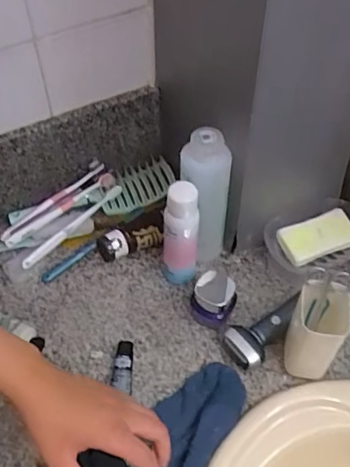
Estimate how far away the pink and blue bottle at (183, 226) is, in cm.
68.8
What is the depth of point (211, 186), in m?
0.67
